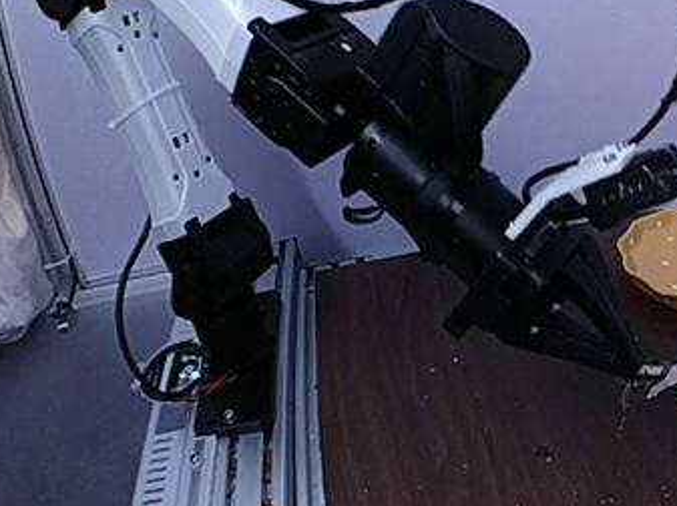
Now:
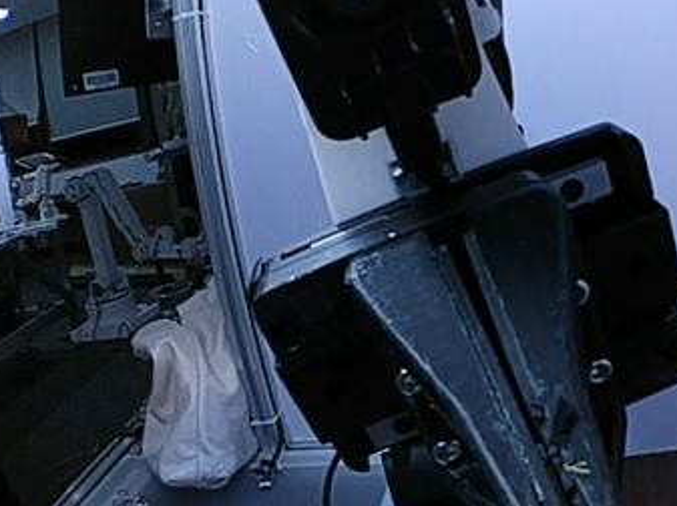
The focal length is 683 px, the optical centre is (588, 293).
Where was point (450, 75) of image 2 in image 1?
moved
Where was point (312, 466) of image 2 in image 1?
[105, 301]
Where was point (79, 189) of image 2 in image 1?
out of view
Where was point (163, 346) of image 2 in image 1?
out of view
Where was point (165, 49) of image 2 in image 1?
out of view
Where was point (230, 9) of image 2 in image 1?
out of view
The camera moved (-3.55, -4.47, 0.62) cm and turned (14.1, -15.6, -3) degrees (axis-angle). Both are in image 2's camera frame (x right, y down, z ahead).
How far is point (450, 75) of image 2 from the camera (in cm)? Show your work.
Match in image 1: it moved, so can't triangulate
Estimated depth ≈ 12.6 cm
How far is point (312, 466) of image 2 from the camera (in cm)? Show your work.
Match in image 1: (105, 301)
Lens distortion: too large to triangulate
Estimated depth ≈ 74.0 cm
